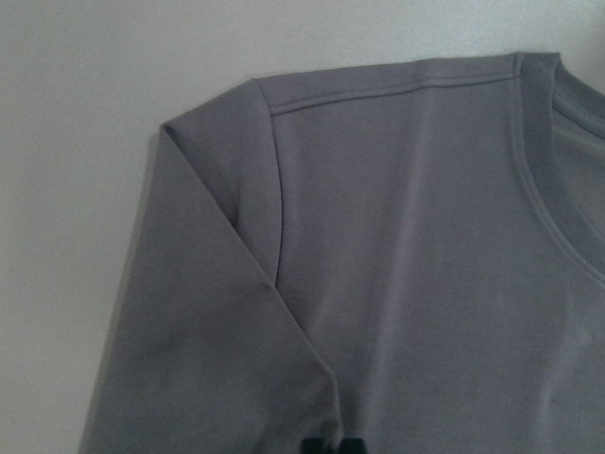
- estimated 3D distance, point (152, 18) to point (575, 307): 9.5 inches
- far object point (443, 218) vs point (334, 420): Point (443, 218)
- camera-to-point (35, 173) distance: 7.0 inches
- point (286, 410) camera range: 7.0 inches
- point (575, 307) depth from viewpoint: 8.6 inches
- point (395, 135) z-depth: 8.2 inches
